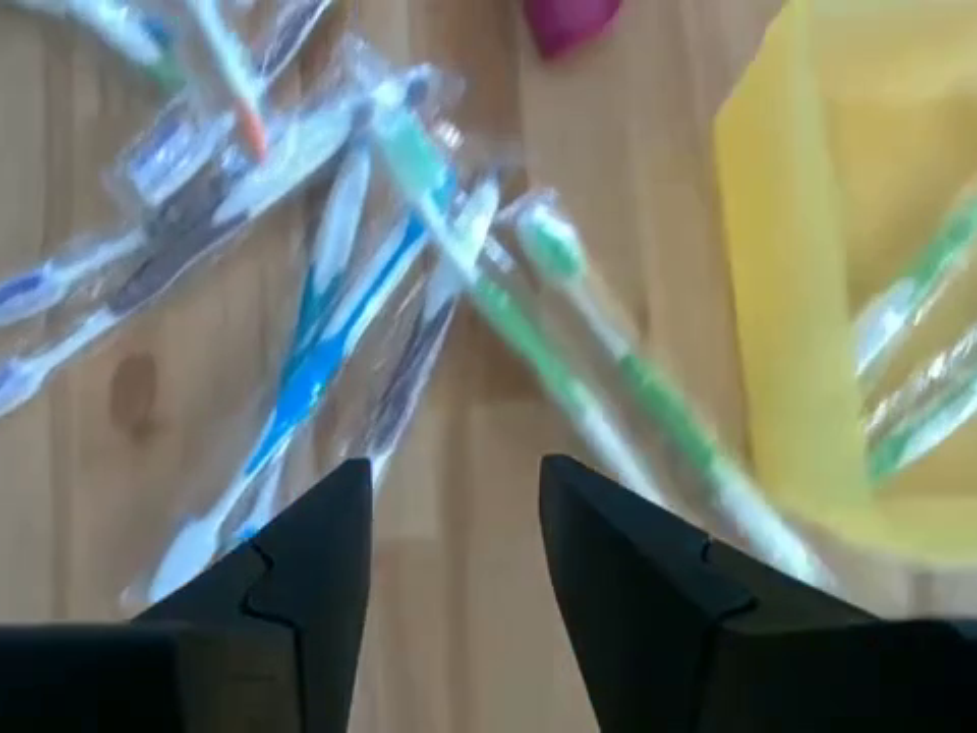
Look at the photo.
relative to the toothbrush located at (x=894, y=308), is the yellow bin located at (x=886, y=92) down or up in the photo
up
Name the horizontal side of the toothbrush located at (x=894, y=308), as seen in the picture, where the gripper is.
left
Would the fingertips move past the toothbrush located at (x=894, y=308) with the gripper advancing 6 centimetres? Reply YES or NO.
NO
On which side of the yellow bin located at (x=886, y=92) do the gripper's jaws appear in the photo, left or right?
left
